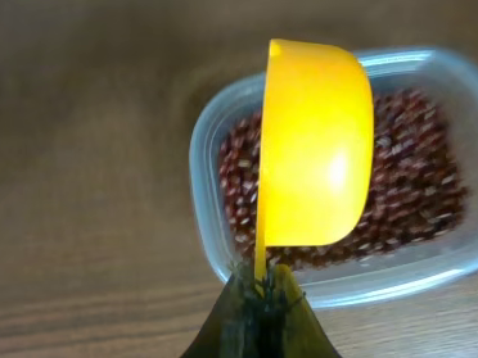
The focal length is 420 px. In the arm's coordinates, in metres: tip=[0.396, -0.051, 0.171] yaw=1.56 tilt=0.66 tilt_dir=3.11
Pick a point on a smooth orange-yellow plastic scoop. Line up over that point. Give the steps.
Smooth orange-yellow plastic scoop: at (318, 108)
Going straight down, the gripper lands at: (263, 247)
Gap right in the image ~ 0.012 m
Gap up in the image ~ 0.041 m
Image right, in the arm's axes = (cos(yaw), sin(yaw)) = (cos(1.56), sin(1.56)) = (0.011, 1.000)
Image up, in the arm's axes = (-sin(yaw), cos(yaw)) = (-1.000, 0.011)
Move = gap right * image right + gap up * image up = 0.012 * (0.011, 1.000) + 0.041 * (-1.000, 0.011) = (-0.041, 0.012) m
Target = tip + move = (0.396, -0.051) + (-0.041, 0.012) = (0.355, -0.039) m
Length of the move = sqrt((-0.041)**2 + 0.012**2) = 0.043 m
Lined up before moving (within 0.02 m)? 0.043 >= 0.02, so no
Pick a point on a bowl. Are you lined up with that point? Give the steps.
Bowl: at (427, 264)
Going straight down, the gripper lands at: (263, 247)
Gap right in the image ~ 0.079 m
Gap up in the image ~ -0.005 m
Image right, in the arm's axes = (cos(yaw), sin(yaw)) = (cos(1.56), sin(1.56)) = (0.011, 1.000)
Image up, in the arm's axes = (-sin(yaw), cos(yaw)) = (-1.000, 0.011)
Move = gap right * image right + gap up * image up = 0.079 * (0.011, 1.000) + (-0.005) * (-1.000, 0.011) = (0.006, 0.079) m
Target = tip + move = (0.396, -0.051) + (0.006, 0.079) = (0.402, 0.028) m
Length of the move = sqrt(0.006**2 + 0.079**2) = 0.079 m
Lined up (within 0.02 m)? 0.079 >= 0.02, so no
